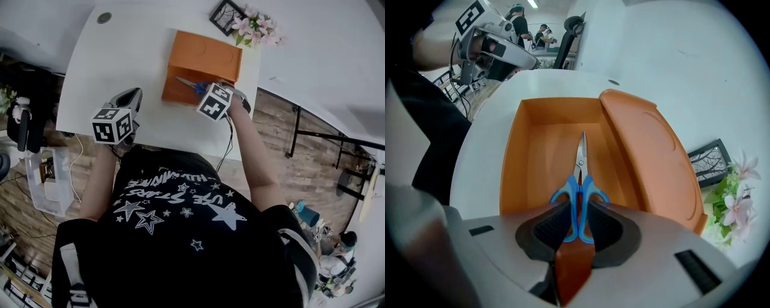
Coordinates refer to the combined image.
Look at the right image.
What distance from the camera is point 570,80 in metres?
0.353

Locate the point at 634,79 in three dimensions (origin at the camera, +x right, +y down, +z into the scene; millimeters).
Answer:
(308, -413, 364)

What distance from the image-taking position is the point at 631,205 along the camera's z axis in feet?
0.356

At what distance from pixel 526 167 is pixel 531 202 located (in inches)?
2.08

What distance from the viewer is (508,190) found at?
0.240ft

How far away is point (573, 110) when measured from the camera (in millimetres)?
158

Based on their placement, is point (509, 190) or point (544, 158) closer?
point (509, 190)

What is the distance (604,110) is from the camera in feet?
0.511

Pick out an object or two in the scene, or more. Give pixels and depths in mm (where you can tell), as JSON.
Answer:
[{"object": "scissors", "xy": [580, 180]}, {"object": "orange container", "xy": [535, 150], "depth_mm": 144}]

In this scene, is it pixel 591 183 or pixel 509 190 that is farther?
pixel 591 183

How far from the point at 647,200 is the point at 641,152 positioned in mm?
56

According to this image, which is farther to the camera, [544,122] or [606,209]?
[544,122]

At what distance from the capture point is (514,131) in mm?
97

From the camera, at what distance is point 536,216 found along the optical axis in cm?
6.2

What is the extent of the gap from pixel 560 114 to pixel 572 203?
0.149m

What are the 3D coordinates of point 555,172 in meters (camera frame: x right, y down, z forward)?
(-0.034, 0.028, 0.132)

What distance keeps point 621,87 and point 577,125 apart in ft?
1.642

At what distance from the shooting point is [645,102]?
151mm
